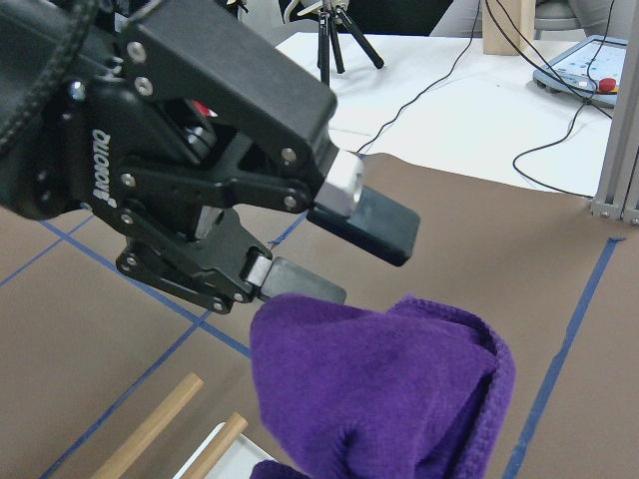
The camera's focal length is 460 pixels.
(1) hey which is further back, pixel (549,346) or pixel (16,396)
Solution: pixel (16,396)
(2) Tell me how far it is between pixel (525,437) and pixel (402,327).
Solution: 33.1 cm
(3) Depth estimate for pixel (230,352), please.
Solution: 56.8 cm
(4) What depth would a depth sensor at the camera report for pixel (402,327)?
Solution: 16.6 cm
(5) Pixel (525,437) and pixel (304,241): which is further from the camera?
Solution: pixel (304,241)
